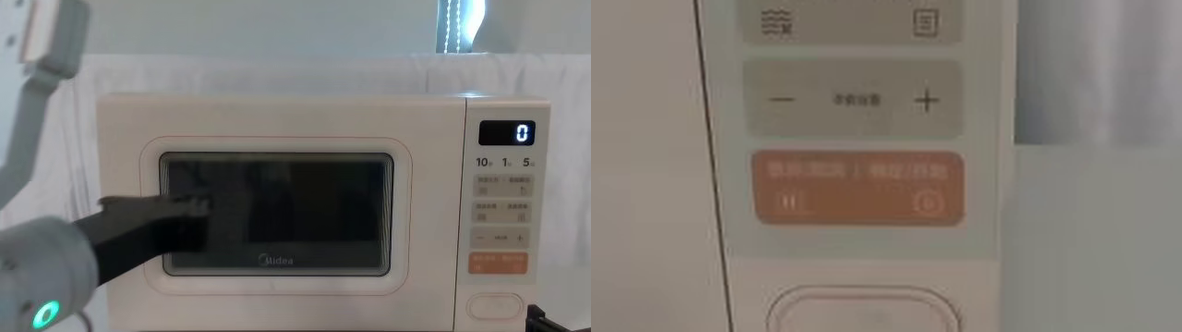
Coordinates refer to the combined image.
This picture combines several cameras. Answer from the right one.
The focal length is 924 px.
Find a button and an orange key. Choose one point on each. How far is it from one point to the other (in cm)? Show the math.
Button: pixel (862, 328), depth ≈ 27.6 cm
Orange key: pixel (856, 188), depth ≈ 25.7 cm
Difference in the image plane ≈ 4.3 cm
Depth difference = 27.6 - 25.7 = 1.9 cm
Distance = √(difference in the image plane² + depth difference²) = √(4.3² + 1.9²) = 4.7 cm
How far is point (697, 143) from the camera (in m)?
0.254
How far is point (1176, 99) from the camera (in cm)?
58.2
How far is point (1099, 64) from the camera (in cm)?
57.7
